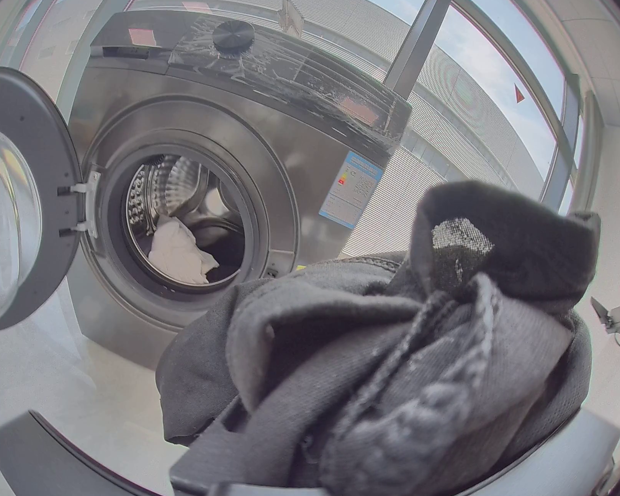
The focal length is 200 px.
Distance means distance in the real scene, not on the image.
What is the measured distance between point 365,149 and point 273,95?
15.8 cm

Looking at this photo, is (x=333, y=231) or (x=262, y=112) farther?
(x=333, y=231)

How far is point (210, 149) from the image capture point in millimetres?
262

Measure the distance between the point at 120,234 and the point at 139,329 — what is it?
0.727 feet

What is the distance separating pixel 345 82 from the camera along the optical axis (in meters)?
0.250

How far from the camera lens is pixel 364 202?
32.5 centimetres

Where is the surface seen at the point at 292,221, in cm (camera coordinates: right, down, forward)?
(-2.8, -4.3, 32.1)

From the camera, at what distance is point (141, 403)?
1.123 ft

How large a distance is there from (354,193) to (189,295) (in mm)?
402

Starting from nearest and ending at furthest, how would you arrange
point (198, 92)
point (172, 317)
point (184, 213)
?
point (198, 92) < point (172, 317) < point (184, 213)

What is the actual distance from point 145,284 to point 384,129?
0.550 metres

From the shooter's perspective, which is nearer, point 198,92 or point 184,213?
point 198,92

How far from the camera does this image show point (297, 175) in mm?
293

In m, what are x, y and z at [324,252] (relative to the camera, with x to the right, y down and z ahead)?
(0.026, 0.008, 0.349)

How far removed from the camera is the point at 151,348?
374 millimetres

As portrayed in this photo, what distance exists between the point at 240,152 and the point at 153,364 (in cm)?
56.7

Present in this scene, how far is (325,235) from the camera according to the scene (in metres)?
0.337

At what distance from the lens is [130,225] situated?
351 millimetres

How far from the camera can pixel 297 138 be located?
271 mm

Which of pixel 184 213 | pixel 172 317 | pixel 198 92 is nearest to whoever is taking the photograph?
pixel 198 92

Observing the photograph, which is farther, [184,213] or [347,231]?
[184,213]

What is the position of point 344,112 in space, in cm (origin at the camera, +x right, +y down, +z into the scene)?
(5.2, -19.9, 26.0)

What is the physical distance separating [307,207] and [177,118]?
0.812 feet
